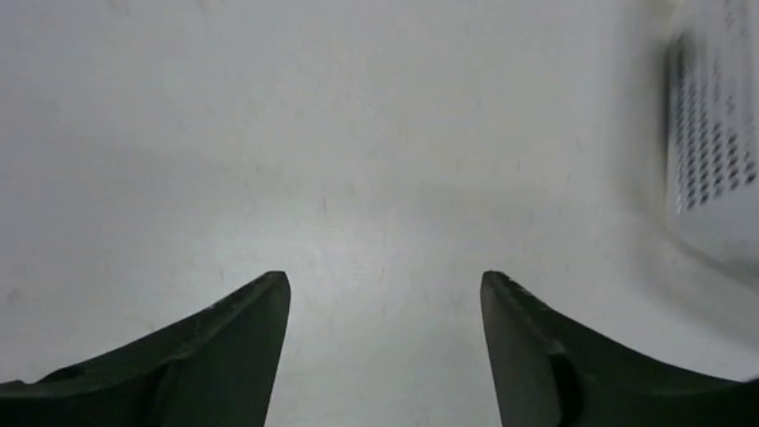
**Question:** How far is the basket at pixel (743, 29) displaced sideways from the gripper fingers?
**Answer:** For the basket at pixel (743, 29): 0.300 meters right.

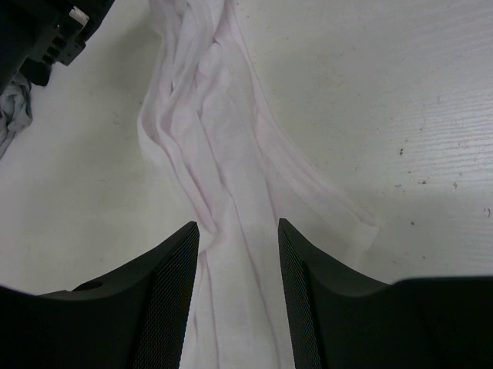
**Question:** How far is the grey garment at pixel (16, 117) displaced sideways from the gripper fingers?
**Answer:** For the grey garment at pixel (16, 117): 0.317 meters left.

